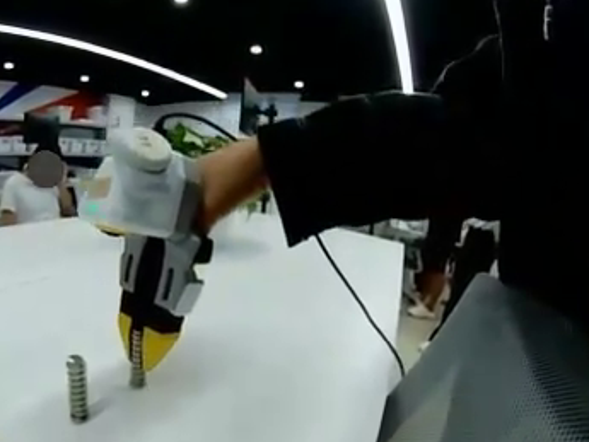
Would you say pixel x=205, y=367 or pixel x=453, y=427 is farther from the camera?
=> pixel x=205, y=367
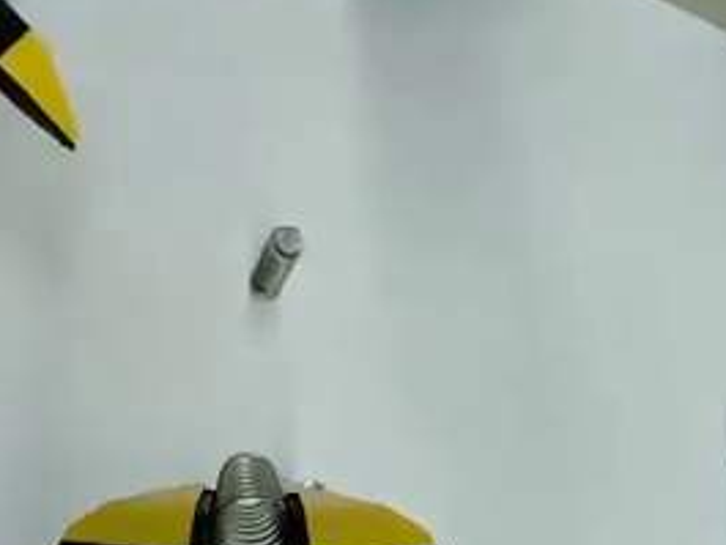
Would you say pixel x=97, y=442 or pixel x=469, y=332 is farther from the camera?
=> pixel x=469, y=332
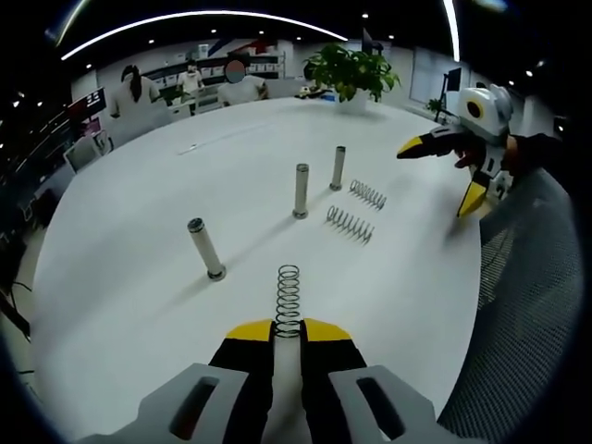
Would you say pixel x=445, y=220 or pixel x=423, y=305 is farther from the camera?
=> pixel x=445, y=220
